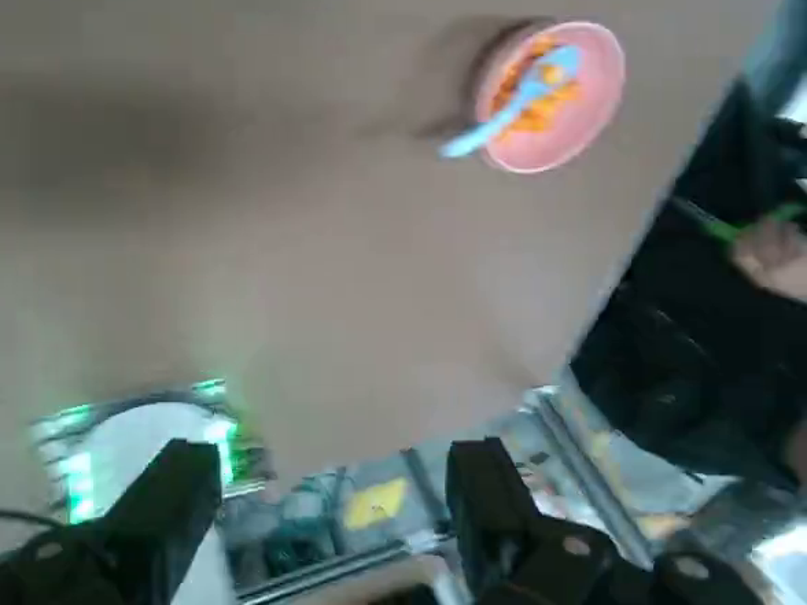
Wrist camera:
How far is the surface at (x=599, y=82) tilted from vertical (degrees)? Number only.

17

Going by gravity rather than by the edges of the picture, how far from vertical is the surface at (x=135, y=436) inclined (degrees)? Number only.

12

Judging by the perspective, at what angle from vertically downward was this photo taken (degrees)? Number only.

52

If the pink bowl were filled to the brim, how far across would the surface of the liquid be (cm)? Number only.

12.7

